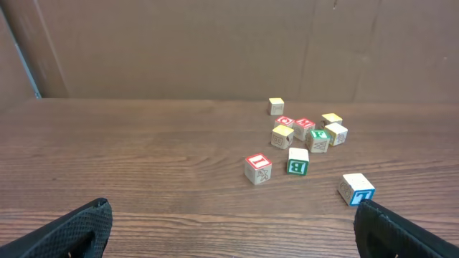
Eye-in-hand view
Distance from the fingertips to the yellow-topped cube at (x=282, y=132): 337 mm.
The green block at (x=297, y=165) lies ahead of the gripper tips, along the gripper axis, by 224 mm.
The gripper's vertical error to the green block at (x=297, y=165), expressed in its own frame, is 134 mm down.
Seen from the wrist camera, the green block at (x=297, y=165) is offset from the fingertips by 102 mm right.
